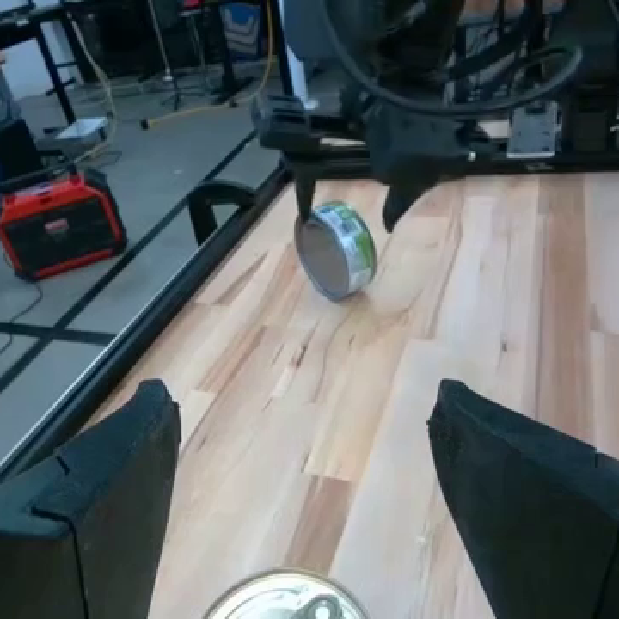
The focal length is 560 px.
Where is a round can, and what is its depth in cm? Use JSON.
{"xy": [336, 246], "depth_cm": 47.6}
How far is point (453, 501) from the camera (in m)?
0.095
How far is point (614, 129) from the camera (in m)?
0.620
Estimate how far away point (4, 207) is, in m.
2.533
